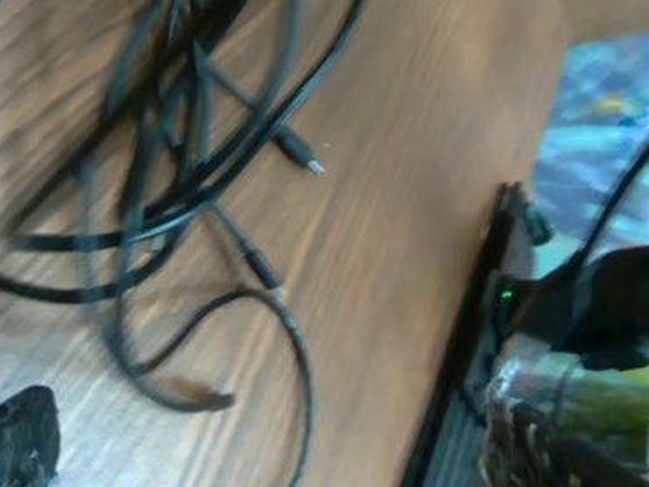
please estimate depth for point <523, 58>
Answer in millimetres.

~699 millimetres.

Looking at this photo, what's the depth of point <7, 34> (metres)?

~0.208 metres.

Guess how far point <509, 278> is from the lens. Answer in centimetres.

~53.5 centimetres.

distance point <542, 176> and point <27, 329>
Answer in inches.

~42.2 inches.

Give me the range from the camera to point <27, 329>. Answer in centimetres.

~21.3 centimetres.

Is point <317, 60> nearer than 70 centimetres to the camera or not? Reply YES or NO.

YES.

